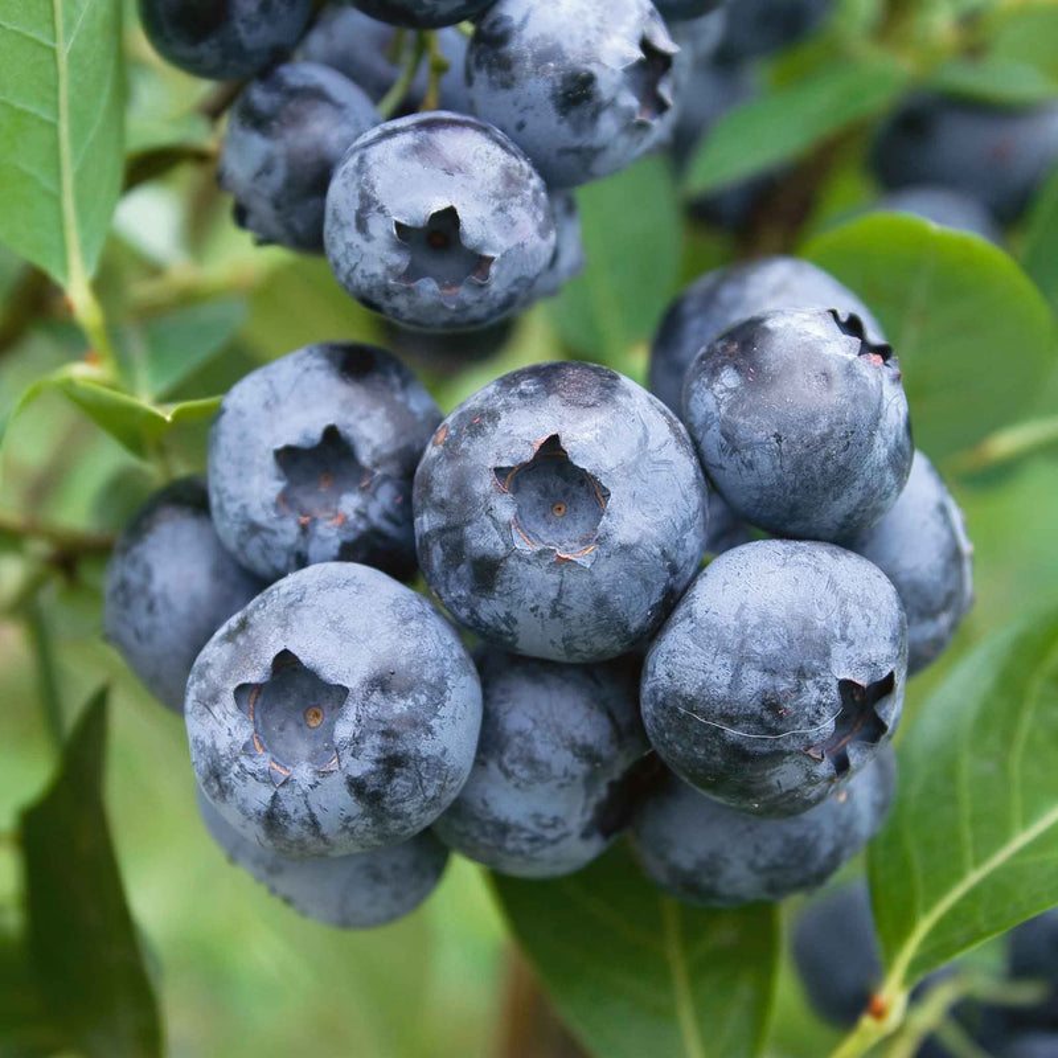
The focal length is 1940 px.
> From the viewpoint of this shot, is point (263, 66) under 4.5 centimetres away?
no
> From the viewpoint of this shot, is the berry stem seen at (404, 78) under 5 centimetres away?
no
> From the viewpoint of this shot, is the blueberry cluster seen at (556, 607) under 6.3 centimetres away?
no
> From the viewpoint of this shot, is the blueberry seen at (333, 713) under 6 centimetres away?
no
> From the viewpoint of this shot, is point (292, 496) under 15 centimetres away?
yes
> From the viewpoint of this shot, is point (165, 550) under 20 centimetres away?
yes
